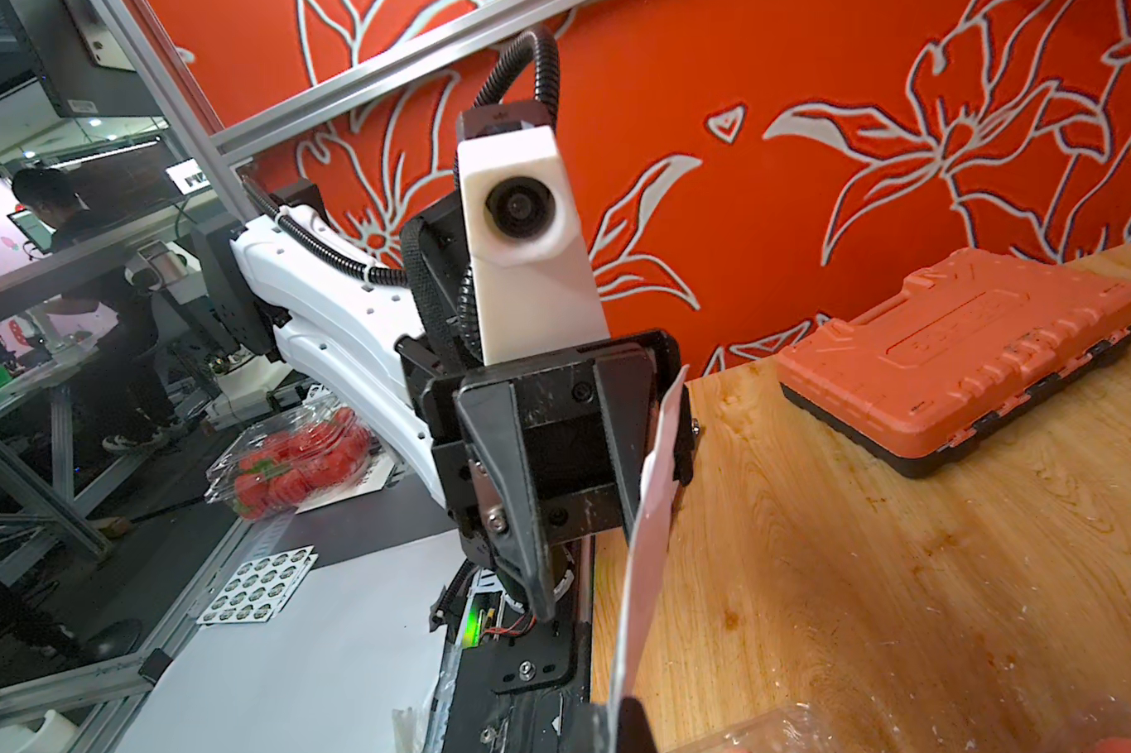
Can you estimate how wide the orange tool case at [990, 329] actually is?
[A] 7.2in
[B] 16.1in
[C] 10.7in
[D] 4.8in
Answer:
C
At what distance from the camera does the orange tool case at [990, 329] appear?
[A] 56.1in
[B] 11.9in
[C] 20.0in
[D] 33.5in
Answer:
C
